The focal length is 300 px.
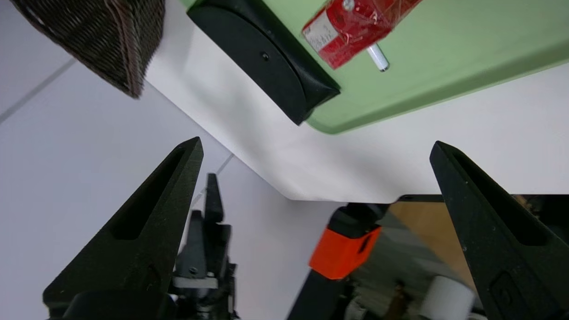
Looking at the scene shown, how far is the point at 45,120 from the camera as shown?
2.083ft

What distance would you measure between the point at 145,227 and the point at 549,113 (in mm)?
264

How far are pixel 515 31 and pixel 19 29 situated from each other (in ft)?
2.781

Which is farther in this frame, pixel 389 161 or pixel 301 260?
pixel 301 260

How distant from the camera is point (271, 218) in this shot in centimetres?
80.8

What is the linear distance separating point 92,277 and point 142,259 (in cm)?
1.0

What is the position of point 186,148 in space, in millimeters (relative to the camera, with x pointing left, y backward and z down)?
(35, -107, -4)

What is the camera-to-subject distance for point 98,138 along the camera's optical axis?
0.674 meters

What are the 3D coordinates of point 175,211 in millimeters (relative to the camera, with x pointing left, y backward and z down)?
(33, -92, 16)

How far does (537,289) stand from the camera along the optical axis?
61 millimetres

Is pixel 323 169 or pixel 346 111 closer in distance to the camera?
pixel 346 111

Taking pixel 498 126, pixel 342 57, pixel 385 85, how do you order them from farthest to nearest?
pixel 385 85 → pixel 498 126 → pixel 342 57

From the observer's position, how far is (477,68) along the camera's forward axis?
0.210 metres

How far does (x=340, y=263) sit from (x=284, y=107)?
13.11 inches

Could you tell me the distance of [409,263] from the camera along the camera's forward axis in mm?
2902

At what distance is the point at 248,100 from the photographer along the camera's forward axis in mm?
482

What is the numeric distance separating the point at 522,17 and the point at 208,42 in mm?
351

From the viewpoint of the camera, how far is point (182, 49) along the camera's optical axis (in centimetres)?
47.6

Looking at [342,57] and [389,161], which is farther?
[389,161]

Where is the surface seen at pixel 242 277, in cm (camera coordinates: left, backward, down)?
(10.8, -76.0, 30.2)

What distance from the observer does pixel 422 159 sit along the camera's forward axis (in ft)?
1.095

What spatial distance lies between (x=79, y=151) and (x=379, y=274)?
12.736 ft

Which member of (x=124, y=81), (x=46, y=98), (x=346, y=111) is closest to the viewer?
(x=346, y=111)
